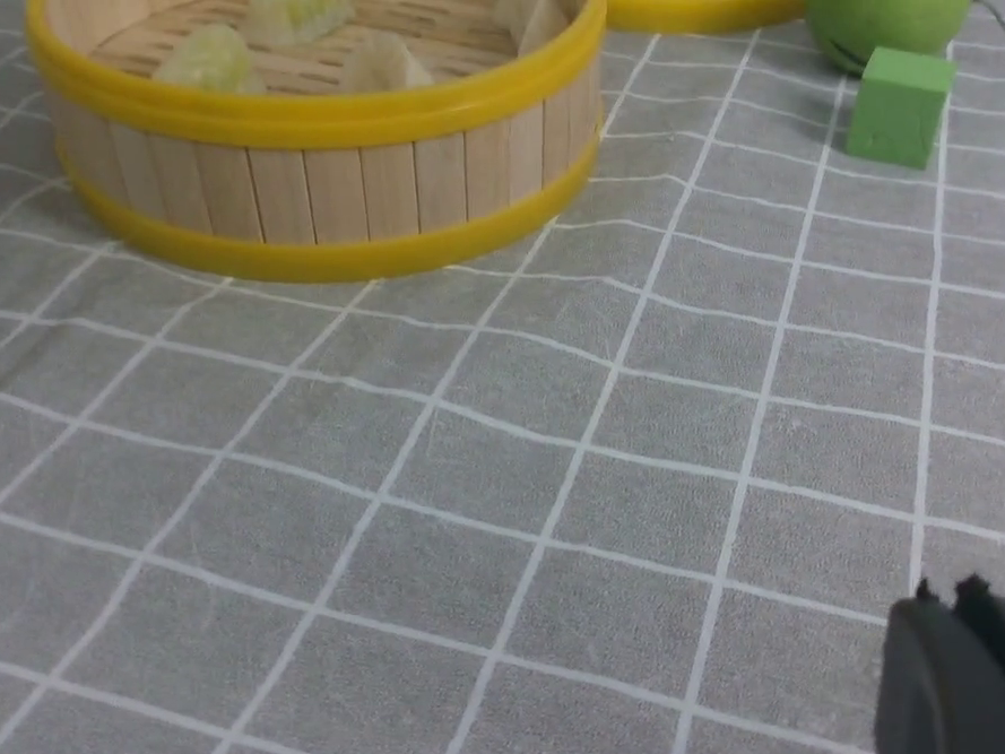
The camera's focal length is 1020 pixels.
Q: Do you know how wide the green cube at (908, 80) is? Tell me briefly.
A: The estimated width of the green cube at (908, 80) is 34 millimeters.
